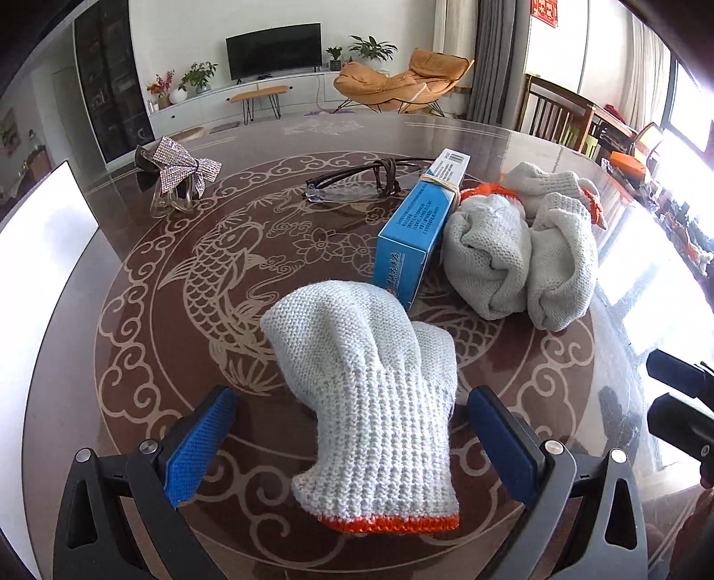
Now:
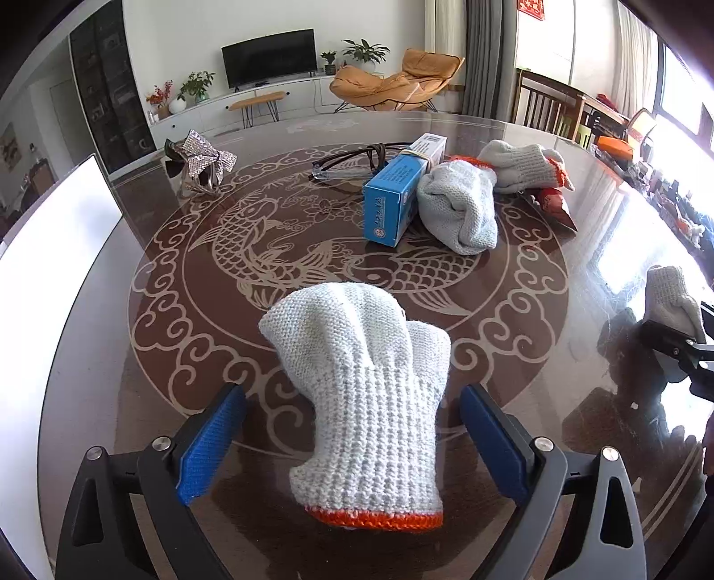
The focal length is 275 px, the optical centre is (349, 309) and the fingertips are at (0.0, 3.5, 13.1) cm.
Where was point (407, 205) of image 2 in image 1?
[429, 258]
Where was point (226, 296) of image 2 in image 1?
[196, 365]
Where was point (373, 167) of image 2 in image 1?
[379, 187]
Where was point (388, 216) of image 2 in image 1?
[406, 277]
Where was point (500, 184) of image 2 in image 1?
[527, 216]
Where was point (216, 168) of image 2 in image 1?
[195, 179]
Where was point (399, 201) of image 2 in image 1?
[424, 261]
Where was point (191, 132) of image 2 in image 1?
[164, 139]
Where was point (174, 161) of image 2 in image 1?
[146, 172]
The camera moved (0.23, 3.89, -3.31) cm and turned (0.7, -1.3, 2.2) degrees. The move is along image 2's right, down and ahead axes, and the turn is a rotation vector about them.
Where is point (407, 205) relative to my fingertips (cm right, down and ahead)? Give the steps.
In image 1: (429, 258)
Lens distortion: too large to triangulate
Depth ≈ 15.5 cm
Right of the camera ≈ 3.5 cm
Down from the camera ≈ -6.2 cm
Offset = (right, down, depth) - fingertips = (3.5, -6.2, 15.5) - (0.0, 3.5, 13.1) = (3.5, -9.7, 2.4) cm
Between the fingers? no
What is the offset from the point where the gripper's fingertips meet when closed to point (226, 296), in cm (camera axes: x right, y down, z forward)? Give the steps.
In image 1: (196, 365)
Lens distortion: too large to triangulate
Depth ≈ 15.5 cm
Right of the camera ≈ -7.5 cm
Down from the camera ≈ -0.8 cm
Offset = (right, down, depth) - fingertips = (-7.5, -0.8, 15.5) - (0.0, 3.5, 13.1) = (-7.5, -4.3, 2.4) cm
Between the fingers? no
